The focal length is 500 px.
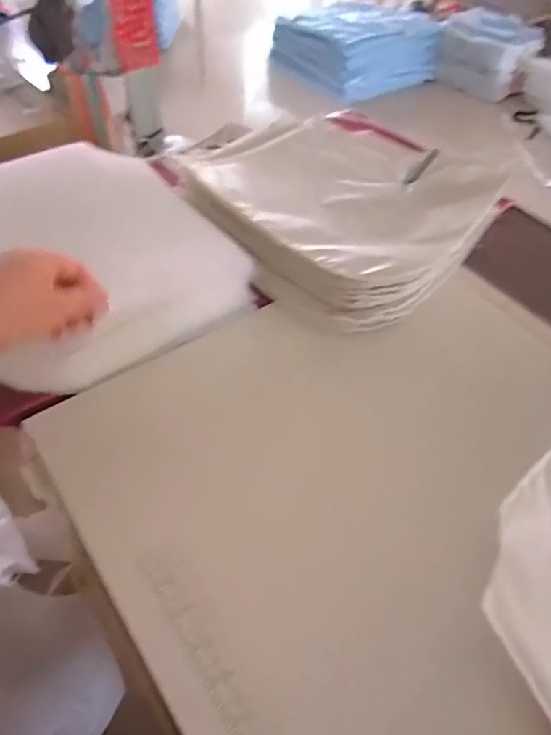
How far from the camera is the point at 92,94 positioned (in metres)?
1.537

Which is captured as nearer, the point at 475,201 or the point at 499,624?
the point at 499,624

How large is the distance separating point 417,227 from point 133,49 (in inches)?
58.89

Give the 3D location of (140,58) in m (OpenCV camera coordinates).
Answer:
(-0.437, -1.000, 1.627)

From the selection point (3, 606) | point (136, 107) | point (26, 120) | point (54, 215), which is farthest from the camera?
point (136, 107)

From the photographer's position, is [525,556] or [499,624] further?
[525,556]

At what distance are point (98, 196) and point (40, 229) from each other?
0.075 m

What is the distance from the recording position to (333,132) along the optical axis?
25.59 inches

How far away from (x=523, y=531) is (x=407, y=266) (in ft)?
0.794

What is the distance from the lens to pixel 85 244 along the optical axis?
56.1 cm

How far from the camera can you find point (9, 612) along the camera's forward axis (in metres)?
0.645

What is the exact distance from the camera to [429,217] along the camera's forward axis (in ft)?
1.749

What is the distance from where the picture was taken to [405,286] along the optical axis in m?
0.510

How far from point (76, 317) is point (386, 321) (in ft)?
1.008

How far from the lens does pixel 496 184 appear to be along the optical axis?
0.535m

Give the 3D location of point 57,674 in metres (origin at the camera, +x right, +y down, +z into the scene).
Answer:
(-0.291, 0.410, 0.672)

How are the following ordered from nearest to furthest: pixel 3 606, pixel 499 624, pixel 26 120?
pixel 499 624 < pixel 3 606 < pixel 26 120

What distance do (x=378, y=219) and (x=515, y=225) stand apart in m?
0.242

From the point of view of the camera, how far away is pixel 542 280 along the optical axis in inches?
23.85

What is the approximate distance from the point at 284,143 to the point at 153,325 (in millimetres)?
316

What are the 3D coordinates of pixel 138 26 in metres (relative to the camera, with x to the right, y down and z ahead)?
(-0.422, -1.052, 1.551)

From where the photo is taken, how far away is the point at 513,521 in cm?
37.3

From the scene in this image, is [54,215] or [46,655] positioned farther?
[46,655]
